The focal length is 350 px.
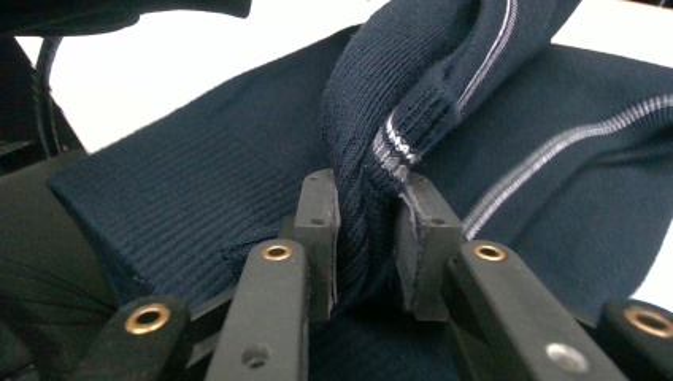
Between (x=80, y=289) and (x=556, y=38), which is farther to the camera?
(x=556, y=38)

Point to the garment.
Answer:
(199, 197)

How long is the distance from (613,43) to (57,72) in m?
0.504

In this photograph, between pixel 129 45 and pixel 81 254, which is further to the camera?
pixel 129 45

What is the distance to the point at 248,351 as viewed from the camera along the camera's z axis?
0.164 feet

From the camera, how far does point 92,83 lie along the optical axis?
0.977 ft

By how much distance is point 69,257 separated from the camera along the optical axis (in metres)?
0.239

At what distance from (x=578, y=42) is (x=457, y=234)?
338 millimetres

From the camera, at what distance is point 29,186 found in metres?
0.286

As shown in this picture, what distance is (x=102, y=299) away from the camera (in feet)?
0.727

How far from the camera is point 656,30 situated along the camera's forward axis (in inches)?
12.85

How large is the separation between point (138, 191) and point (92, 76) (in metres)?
0.216

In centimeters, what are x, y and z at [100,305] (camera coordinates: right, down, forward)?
(-15.0, 7.4, 21.9)

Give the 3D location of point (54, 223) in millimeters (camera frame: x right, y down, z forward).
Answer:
(-212, 25, 258)

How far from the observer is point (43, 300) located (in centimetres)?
21.6

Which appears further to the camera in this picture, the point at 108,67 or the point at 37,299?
the point at 108,67

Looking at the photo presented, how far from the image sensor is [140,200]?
15.7 centimetres

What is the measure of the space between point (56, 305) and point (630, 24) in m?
0.534
